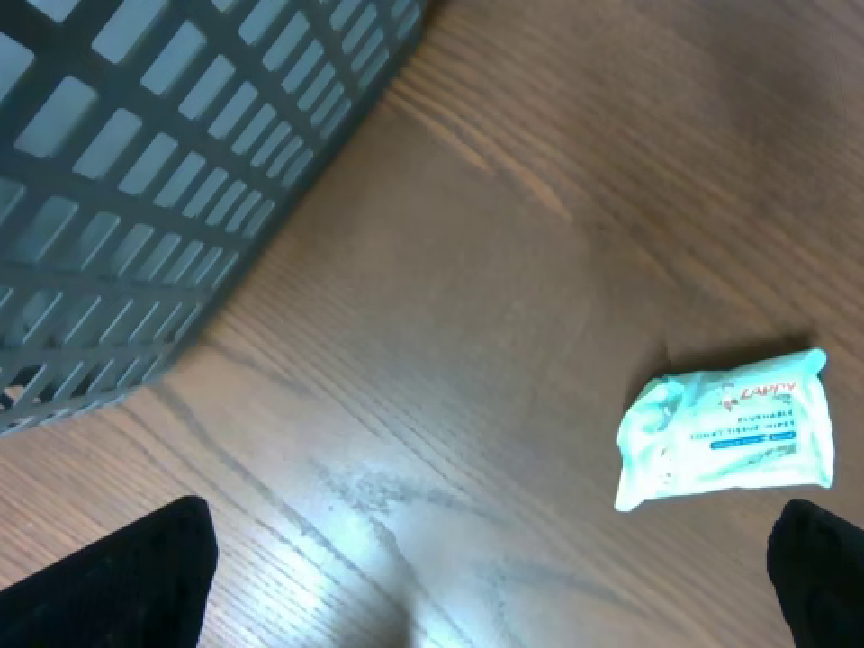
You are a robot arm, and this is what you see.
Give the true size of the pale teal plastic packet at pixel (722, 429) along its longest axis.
120 millimetres
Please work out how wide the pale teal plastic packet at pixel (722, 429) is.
65 millimetres
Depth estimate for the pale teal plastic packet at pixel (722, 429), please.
337 millimetres
